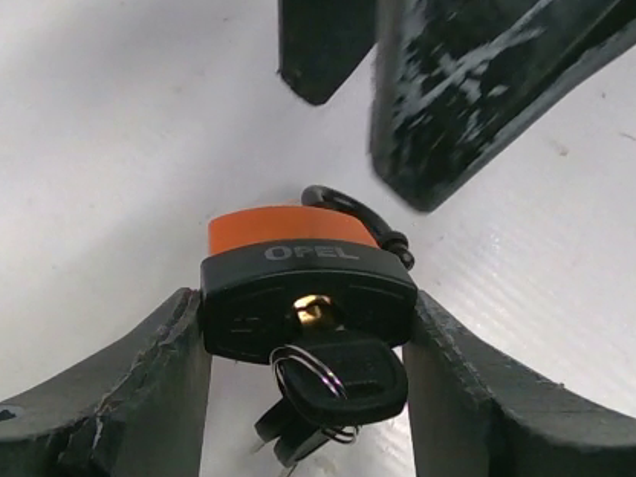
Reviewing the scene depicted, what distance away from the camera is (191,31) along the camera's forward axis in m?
0.238

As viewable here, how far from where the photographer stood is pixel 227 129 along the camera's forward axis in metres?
0.219

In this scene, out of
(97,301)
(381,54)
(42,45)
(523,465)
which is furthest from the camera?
(42,45)

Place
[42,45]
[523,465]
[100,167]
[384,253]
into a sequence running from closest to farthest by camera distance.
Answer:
[523,465] < [384,253] < [100,167] < [42,45]

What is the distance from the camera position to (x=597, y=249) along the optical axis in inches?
8.29

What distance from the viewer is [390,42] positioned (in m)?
0.080

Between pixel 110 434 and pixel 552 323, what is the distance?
0.533ft

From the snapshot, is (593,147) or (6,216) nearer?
(6,216)

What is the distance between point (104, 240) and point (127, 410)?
0.129 metres

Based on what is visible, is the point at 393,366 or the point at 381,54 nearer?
the point at 381,54

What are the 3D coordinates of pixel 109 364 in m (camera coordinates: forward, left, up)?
(0.094, 0.033, -0.020)

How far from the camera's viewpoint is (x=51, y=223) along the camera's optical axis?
197mm

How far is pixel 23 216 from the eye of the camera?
197 millimetres

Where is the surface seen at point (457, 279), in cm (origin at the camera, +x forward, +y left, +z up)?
(20.1, -4.7, -1.3)

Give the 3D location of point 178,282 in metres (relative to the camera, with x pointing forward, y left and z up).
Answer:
(0.192, 0.045, -0.014)

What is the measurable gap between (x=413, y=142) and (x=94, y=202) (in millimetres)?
146

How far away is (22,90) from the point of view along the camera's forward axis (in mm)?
219

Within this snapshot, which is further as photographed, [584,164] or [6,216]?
[584,164]

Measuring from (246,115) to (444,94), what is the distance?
0.148 meters

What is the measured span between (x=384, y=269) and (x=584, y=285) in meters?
0.109

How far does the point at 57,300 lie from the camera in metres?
0.186

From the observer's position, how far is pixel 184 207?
0.204 metres

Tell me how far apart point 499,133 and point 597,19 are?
0.020 meters
